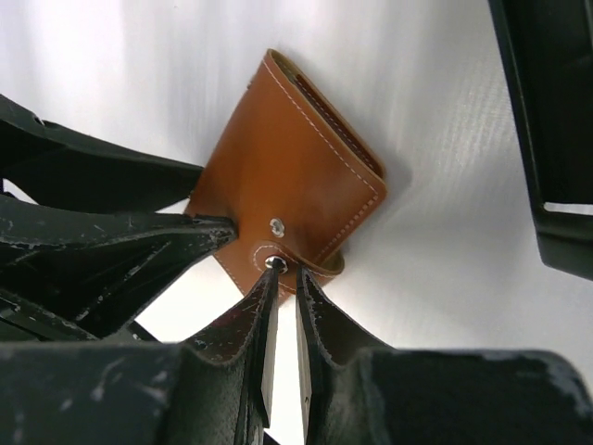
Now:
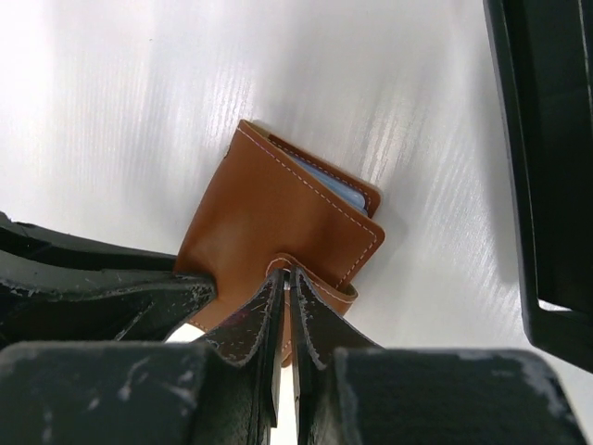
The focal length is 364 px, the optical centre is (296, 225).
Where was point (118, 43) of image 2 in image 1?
[153, 19]
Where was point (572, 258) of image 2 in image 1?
[572, 130]
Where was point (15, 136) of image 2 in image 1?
[98, 122]
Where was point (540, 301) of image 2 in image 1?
[546, 204]
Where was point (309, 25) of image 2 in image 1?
out of view
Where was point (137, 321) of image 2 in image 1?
[152, 258]
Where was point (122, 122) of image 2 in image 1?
[163, 92]
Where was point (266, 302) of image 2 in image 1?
on the gripper
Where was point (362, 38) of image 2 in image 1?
out of view
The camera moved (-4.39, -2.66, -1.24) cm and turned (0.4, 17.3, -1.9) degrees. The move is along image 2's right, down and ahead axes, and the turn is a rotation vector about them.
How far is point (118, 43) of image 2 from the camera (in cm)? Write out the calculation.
In image 1: (153, 19)
Lens distortion: small
Without the rotation = (153, 19) rotated by (-0.4, -17.3, 1.9) degrees = (14, -24)
Disparity in x = 14 − 118 = -104 px
Pixels from centre = 14 − 296 = -282 px
Depth = (focal length × move right − pixels from centre × move ahead) / disparity = (364 × (-4.39) − (-282) × (-1.24)) / (-104) = (-1597.96 − 349.68) / (-104) = -1947.64 / (-104) = 18.7 cm
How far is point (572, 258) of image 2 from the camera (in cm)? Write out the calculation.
In image 1: (572, 130)
Lens distortion: small
Without the rotation = (572, 130) rotated by (-0.4, -17.3, 1.9) degrees = (430, 153)
Disparity in x = 430 − 572 = -142 px
Pixels from centre = 430 − 296 = 134 px
Depth = (focal length × move right − pixels from centre × move ahead) / disparity = (364 × (-4.39) − 134 × (-1.24)) / (-142) = (-1597.96 − (-166.16)) / (-142) = -1431.8 / (-142) = 10.1 cm
